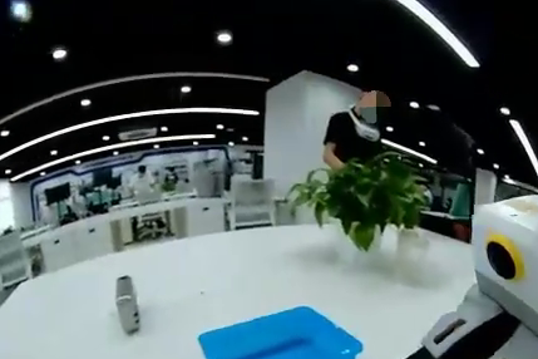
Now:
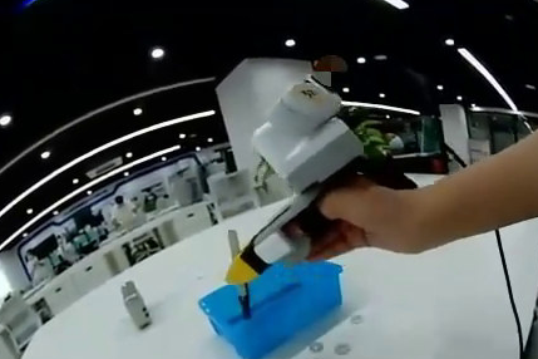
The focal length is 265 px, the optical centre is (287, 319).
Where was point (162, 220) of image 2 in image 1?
[176, 204]
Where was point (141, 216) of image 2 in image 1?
[157, 193]
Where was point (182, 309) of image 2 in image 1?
[177, 324]
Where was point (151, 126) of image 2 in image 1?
[194, 107]
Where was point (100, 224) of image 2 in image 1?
[117, 187]
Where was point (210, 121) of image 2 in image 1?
[251, 120]
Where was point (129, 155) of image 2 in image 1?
[164, 129]
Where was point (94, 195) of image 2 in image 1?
[119, 157]
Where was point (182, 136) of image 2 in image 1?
[220, 127]
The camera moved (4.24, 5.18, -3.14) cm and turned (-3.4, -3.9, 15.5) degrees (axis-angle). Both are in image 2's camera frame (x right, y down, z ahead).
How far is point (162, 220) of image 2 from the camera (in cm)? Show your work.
In image 1: (176, 204)
Lens distortion: too large to triangulate
Estimated depth ≈ 241.4 cm
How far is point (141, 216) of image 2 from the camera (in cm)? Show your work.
In image 1: (157, 193)
Lens distortion: too large to triangulate
Estimated depth ≈ 419.8 cm
